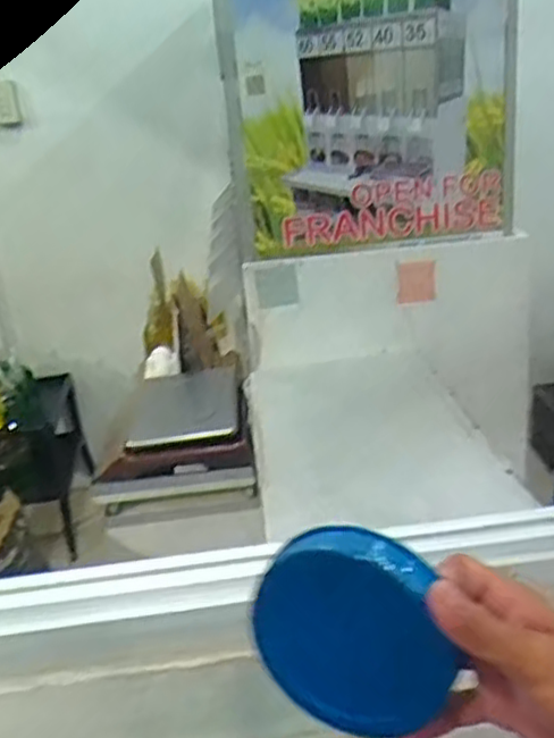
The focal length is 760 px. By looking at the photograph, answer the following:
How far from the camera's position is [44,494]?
2.393 m

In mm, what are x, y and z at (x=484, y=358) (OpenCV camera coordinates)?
(396, -21, 1430)

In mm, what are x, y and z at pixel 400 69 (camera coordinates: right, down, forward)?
(206, -501, 1243)

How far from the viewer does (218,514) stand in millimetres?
1570

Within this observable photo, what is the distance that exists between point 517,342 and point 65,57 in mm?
1644

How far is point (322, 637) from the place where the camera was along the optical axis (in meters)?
0.428

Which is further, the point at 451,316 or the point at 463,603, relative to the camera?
the point at 451,316

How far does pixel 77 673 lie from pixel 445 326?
98.2 centimetres

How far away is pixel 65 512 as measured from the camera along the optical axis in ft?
8.036

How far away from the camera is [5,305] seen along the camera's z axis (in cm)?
262.8

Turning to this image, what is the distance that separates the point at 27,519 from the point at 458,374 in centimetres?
147.5

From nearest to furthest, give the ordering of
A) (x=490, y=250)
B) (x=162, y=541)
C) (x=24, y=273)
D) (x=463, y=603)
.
(x=463, y=603), (x=490, y=250), (x=162, y=541), (x=24, y=273)

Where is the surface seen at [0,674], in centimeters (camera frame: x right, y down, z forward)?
(-22.5, 24.9, 63.4)

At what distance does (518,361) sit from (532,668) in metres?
1.164

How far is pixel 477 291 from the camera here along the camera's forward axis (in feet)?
4.654

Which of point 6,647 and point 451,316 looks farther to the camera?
point 451,316

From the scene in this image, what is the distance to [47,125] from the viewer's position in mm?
2409

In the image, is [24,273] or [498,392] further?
[24,273]

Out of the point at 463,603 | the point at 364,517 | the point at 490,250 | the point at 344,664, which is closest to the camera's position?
the point at 463,603

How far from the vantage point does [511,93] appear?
1.276 m

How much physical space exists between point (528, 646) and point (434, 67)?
3.602ft

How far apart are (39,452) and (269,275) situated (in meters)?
1.325

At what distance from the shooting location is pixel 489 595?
15.75 inches
